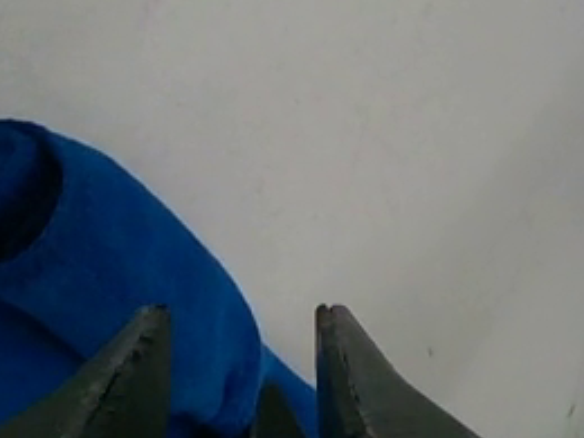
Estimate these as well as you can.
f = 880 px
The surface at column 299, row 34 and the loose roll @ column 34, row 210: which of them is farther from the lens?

The surface at column 299, row 34

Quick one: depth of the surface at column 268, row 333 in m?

Approximately 0.303 m

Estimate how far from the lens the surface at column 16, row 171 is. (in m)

Approximately 0.200 m

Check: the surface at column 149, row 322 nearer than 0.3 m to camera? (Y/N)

Y

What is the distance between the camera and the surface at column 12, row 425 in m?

Approximately 0.095 m

